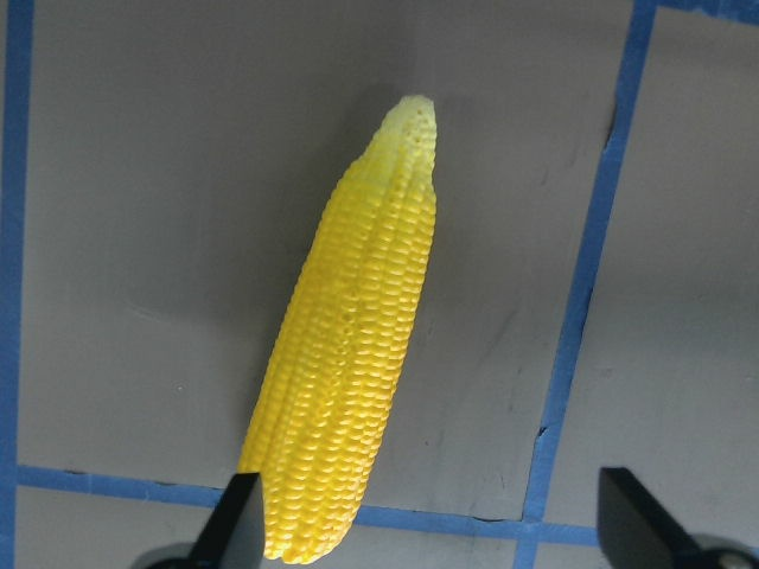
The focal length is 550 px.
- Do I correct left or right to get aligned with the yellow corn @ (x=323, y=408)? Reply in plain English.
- For alignment with the yellow corn @ (x=323, y=408), the direction of travel is left.
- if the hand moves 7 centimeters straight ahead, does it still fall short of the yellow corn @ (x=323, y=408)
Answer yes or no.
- No
